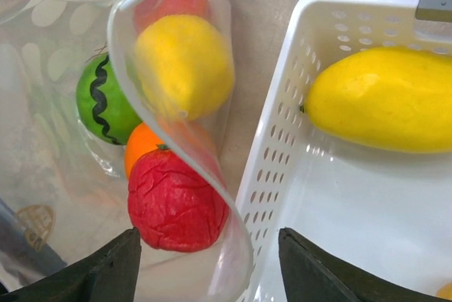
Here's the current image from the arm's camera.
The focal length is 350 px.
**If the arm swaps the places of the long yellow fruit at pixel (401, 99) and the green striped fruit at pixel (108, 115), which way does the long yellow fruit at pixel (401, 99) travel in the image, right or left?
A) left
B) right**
A) left

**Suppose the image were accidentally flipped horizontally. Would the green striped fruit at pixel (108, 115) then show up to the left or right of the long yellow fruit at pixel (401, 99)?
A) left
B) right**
B) right

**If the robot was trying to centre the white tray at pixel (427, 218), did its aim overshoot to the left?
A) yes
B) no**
A) yes

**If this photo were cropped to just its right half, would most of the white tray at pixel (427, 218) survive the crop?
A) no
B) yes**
B) yes

